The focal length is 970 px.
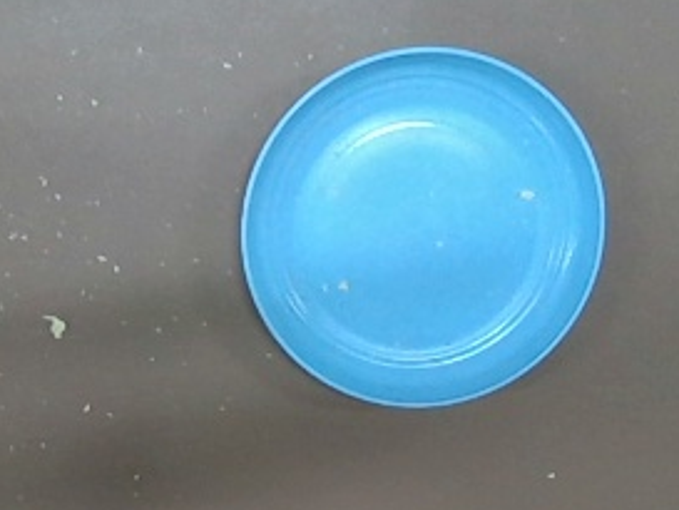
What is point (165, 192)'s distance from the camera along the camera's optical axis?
0.541 metres

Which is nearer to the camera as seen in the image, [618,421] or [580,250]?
[580,250]

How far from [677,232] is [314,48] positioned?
0.234m

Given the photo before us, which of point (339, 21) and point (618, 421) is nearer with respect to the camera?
point (339, 21)

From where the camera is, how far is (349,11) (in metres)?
0.539

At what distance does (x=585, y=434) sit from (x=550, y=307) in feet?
0.293

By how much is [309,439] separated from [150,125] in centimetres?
20.6

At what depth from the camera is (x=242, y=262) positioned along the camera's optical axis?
1.814ft

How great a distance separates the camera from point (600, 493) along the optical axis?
60.1 cm

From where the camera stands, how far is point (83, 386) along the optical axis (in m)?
0.552

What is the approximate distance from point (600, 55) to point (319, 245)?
0.187 m

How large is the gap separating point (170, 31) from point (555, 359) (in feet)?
0.958

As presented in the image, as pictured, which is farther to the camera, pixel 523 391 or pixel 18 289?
pixel 523 391

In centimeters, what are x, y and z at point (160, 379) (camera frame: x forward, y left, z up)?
(55.7, 10.6, -7.3)

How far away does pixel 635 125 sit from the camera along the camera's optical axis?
56.9cm

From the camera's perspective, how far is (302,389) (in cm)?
56.9

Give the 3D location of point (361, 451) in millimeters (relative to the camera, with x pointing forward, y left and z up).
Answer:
(579, -13, -118)

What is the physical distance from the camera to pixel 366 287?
55.7cm

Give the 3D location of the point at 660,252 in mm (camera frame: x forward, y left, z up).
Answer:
(582, -183, 1)

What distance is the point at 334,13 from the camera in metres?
0.539

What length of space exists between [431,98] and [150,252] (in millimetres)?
178
